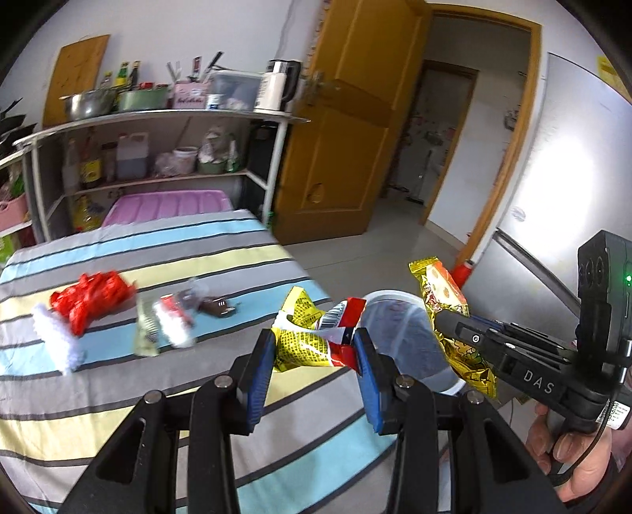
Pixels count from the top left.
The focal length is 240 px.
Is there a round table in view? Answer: nope
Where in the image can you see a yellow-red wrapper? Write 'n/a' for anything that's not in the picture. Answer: 312,335
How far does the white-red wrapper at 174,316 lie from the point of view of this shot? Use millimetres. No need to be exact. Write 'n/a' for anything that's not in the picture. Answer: The distance between the lens and the white-red wrapper at 174,316 is 224mm.
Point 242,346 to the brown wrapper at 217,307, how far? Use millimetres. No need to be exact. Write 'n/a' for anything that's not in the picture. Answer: Going straight from point 242,346 to the brown wrapper at 217,307 covers 56mm.
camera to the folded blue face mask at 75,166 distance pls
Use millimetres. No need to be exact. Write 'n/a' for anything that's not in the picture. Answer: n/a
